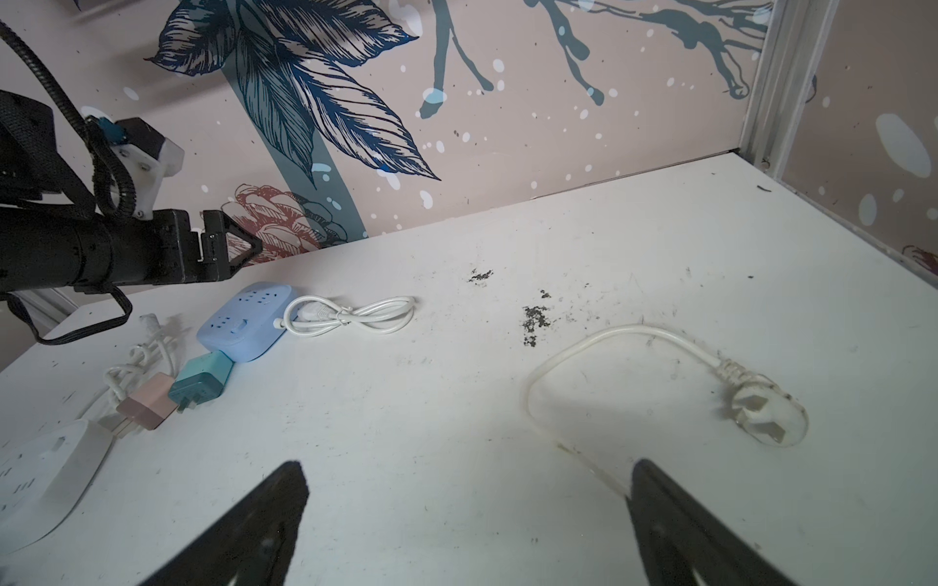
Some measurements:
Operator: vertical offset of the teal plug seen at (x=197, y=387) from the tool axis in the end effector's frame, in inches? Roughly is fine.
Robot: 6 inches down.
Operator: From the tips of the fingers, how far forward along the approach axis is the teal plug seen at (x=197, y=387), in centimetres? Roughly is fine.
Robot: 20 centimetres.
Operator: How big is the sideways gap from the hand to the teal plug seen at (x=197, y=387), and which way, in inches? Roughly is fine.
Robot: 11 inches left.
